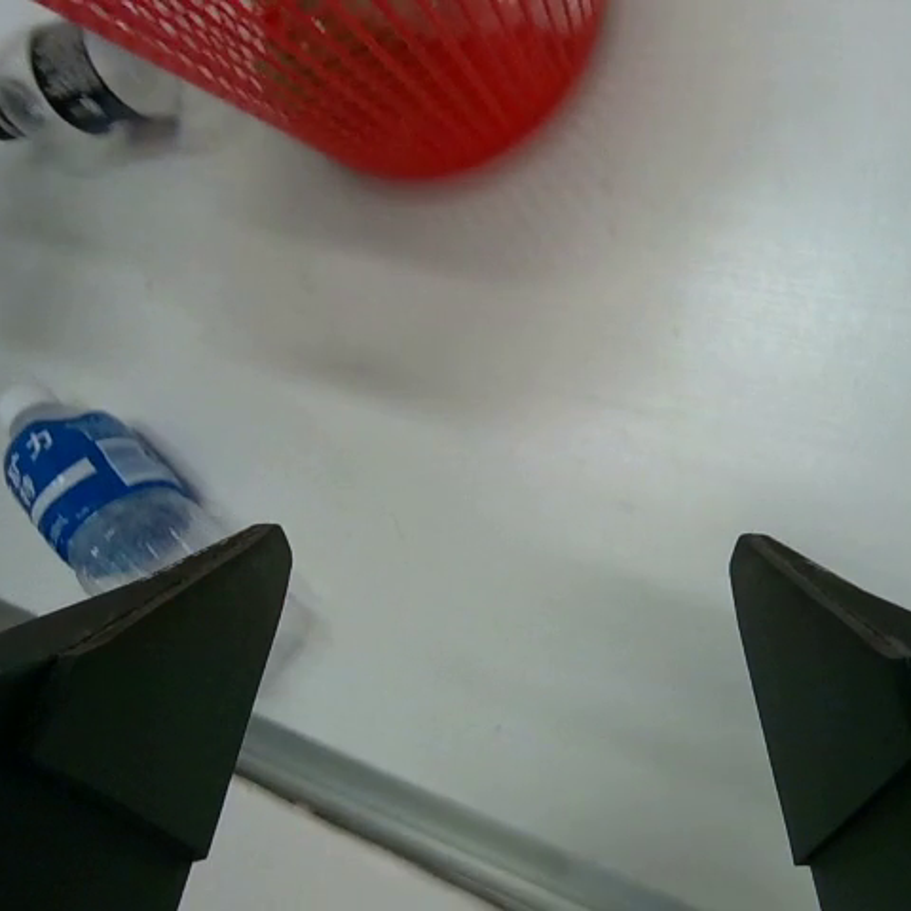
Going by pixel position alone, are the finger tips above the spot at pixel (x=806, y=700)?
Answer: Yes.
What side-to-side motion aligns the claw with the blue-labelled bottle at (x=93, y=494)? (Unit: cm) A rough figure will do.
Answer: Left 21 cm.
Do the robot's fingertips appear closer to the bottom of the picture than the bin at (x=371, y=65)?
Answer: Yes.
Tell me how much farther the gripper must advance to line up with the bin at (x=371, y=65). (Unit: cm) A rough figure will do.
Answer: Around 20 cm.
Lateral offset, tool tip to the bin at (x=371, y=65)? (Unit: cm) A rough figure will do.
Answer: Left 6 cm.
